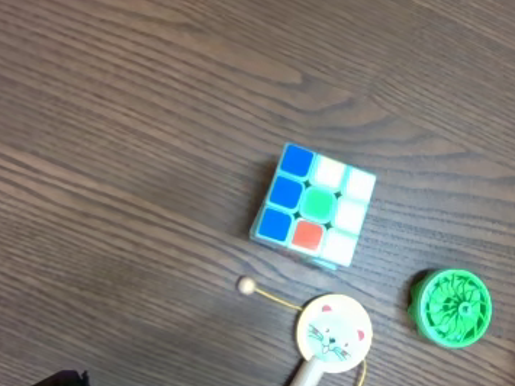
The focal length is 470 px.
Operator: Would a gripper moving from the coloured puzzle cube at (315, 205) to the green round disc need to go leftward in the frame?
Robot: no
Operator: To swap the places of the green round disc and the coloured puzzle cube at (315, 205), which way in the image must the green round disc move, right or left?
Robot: left
